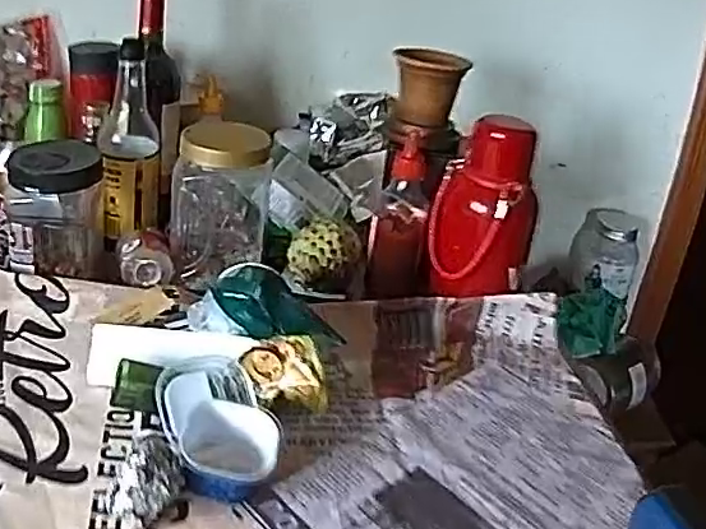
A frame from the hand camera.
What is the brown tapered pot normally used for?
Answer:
It is normally used for growing plants.
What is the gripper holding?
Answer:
Nothing; no gripper is clearly visible.
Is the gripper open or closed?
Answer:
Can't tell; its jaws aren't clearly in view.
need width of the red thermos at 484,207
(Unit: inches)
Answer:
4.1
